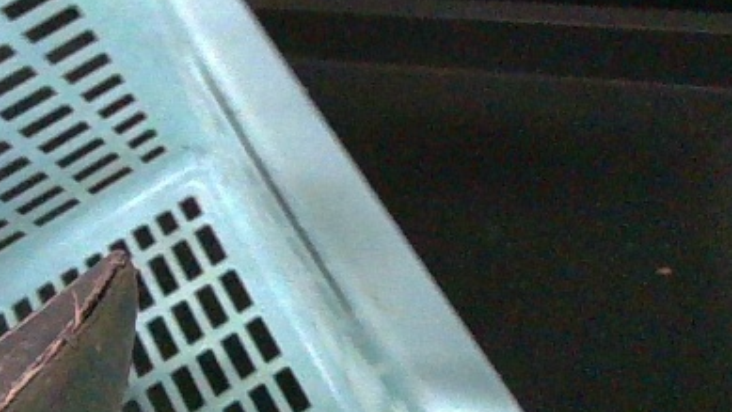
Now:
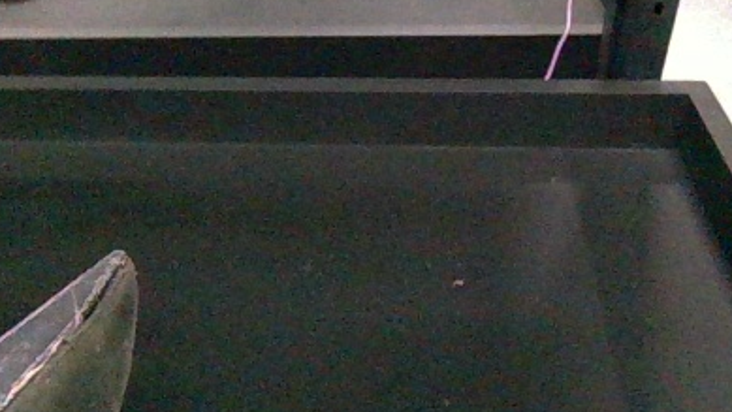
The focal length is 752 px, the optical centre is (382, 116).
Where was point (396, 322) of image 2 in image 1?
[591, 318]
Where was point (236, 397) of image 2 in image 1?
hidden
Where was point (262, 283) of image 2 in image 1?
[443, 254]
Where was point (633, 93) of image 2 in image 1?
out of view
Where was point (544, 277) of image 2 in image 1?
out of view
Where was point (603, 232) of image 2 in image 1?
out of view
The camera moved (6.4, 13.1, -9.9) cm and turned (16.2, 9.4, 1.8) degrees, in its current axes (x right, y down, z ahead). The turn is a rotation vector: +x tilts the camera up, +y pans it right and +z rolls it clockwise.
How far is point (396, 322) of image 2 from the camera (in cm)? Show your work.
In image 1: (591, 318)
Lens distortion: small
Without the rotation = (591, 318) rotated by (-16.2, -9.4, -1.8) degrees = (490, 554)
Shift in y = 554 - 322 = 232 px
Pixels from centre = 554 - 116 = 438 px
Depth = (focal length * move down - pixels from centre * move ahead) / shift = (752 * 13.1 - 438 * (-9.9)) / 232 = (9851.2 - (-4336.2)) / 232 = 14187.4 / 232 = 61.2 cm
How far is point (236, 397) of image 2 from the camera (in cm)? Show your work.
In image 1: hidden, so can't triangulate
Depth ~ 55.4 cm
